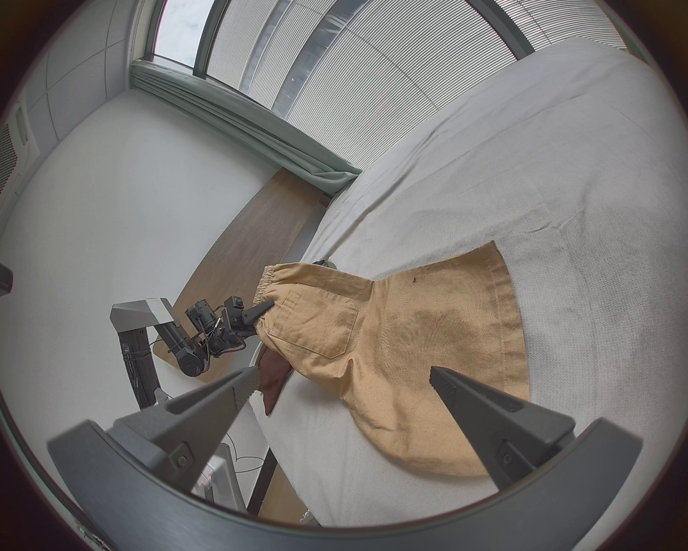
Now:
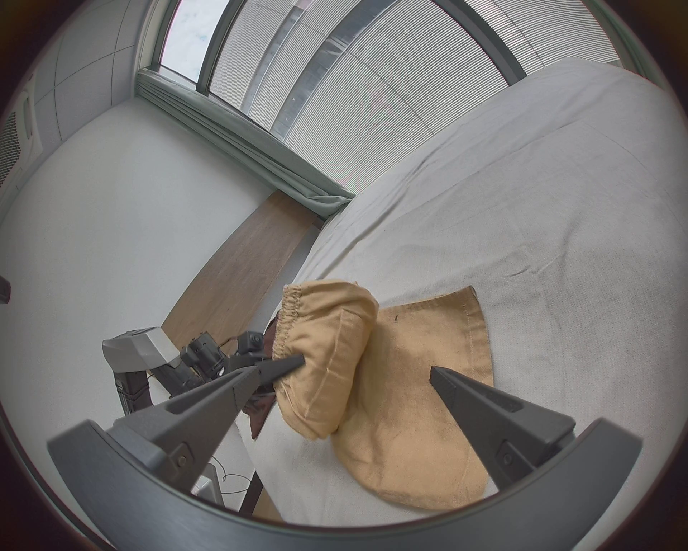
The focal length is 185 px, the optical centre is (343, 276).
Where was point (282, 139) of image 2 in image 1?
[285, 117]
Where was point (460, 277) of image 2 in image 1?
[480, 236]
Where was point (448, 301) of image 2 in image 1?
[469, 259]
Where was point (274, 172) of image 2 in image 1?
[278, 150]
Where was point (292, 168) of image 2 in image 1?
[296, 145]
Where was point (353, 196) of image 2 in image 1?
[359, 171]
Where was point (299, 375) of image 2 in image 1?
moved
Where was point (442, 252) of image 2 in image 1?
[458, 214]
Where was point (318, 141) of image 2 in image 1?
[322, 117]
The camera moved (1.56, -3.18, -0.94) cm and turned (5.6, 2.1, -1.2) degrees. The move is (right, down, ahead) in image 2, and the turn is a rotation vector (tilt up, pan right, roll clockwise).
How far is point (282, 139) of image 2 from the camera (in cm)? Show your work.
Match in image 1: (285, 117)
Lens distortion: too large to triangulate
Depth ≈ 109.3 cm
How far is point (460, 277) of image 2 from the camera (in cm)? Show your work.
Match in image 1: (480, 236)
Lens distortion: too large to triangulate
Depth ≈ 24.5 cm
